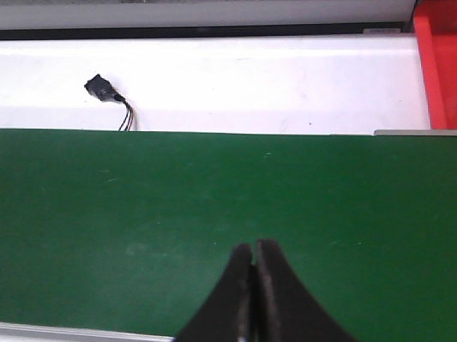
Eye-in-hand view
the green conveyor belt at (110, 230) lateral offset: left: 99 millimeters
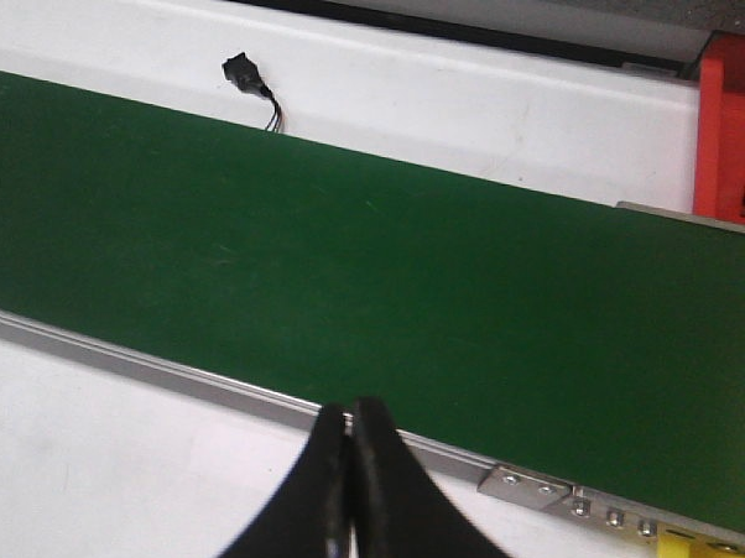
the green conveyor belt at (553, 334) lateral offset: right: 97 millimeters
